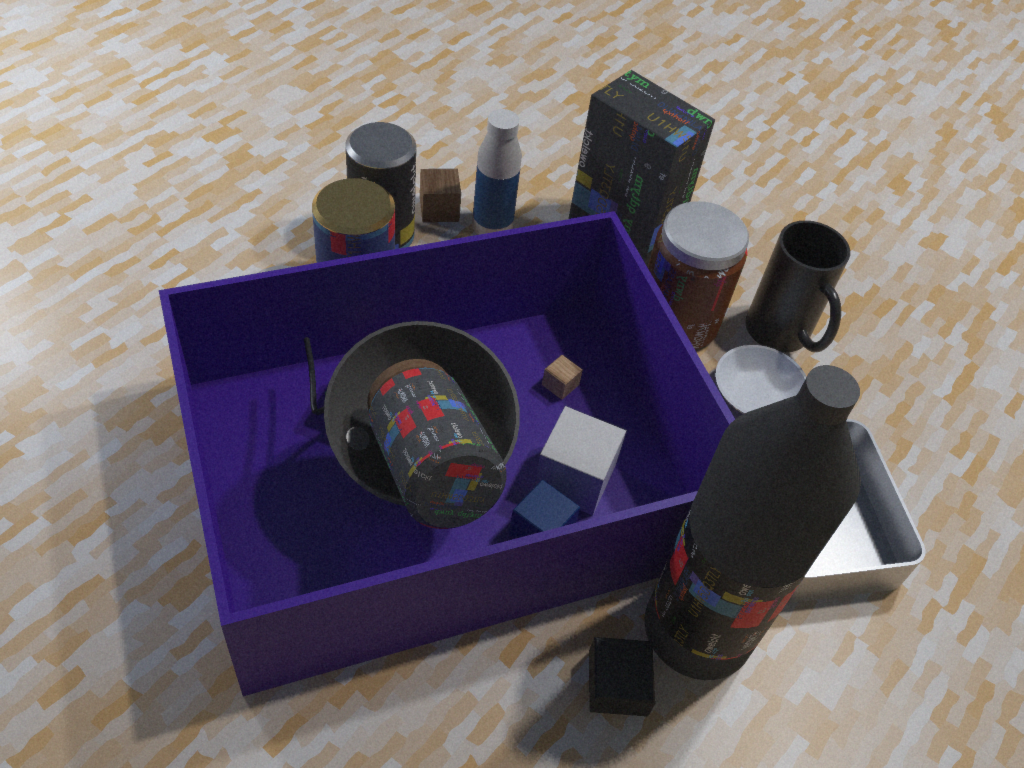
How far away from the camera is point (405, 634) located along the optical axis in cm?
74.4

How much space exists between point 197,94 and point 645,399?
0.64 m

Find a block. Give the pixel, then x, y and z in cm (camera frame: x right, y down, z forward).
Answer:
(440,195), at (-7.3, -19.3, 103.1)

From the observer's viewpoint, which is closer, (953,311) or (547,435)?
(547,435)

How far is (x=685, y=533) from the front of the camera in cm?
68.7

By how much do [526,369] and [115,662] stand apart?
16.77 inches

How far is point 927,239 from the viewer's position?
1116 millimetres

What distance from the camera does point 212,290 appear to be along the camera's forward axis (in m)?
0.82

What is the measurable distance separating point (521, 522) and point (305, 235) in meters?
0.41

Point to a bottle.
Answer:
[756,527]

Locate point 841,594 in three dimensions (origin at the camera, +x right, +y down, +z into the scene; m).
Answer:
(0.270, 0.172, 0.826)

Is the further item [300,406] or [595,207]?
[595,207]

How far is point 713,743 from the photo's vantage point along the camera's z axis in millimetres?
744

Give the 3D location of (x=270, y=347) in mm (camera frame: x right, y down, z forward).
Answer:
(-214, -32, 894)

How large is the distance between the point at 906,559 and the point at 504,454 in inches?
13.82

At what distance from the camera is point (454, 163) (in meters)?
1.12

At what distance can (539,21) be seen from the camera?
51.56 inches

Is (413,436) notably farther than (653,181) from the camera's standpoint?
No

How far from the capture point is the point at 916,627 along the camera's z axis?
2.686 ft
